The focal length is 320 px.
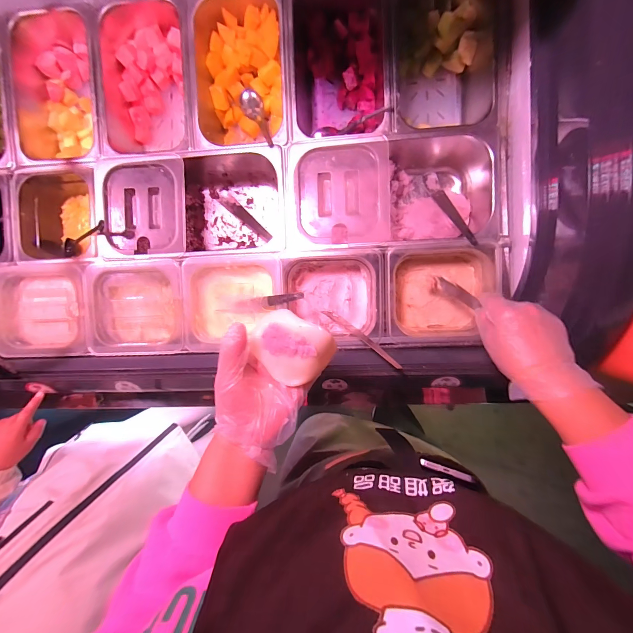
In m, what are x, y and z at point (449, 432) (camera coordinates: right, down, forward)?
(0.610, 0.532, 1.459)

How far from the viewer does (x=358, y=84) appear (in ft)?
1.828

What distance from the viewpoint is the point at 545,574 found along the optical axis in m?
0.201

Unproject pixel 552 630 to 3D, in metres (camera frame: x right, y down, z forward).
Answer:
(0.131, 0.174, 0.177)

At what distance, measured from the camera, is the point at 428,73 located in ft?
1.840

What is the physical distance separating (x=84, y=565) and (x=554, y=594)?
1.797 ft

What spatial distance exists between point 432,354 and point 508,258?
192 millimetres

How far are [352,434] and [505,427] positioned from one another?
1.025 metres

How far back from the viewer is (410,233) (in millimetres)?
575

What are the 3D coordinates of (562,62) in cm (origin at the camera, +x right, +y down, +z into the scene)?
(30.2, -31.3, 39.2)

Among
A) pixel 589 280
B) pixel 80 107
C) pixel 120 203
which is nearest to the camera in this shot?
pixel 589 280

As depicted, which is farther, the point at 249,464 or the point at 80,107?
the point at 80,107

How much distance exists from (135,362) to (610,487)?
0.722m

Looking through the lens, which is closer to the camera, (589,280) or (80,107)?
(589,280)

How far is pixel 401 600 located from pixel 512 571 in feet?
0.252

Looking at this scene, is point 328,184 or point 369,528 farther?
point 328,184

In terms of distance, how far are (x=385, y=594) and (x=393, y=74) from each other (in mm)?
627

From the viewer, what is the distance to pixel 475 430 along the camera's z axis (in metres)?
1.428

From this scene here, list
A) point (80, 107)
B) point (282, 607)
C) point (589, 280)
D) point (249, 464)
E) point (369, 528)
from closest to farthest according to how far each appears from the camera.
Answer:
point (282, 607) → point (369, 528) → point (249, 464) → point (589, 280) → point (80, 107)

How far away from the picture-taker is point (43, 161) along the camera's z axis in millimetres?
610

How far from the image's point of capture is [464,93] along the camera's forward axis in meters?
0.562

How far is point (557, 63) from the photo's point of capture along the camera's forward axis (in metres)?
0.399

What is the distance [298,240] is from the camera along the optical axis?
1.707 feet
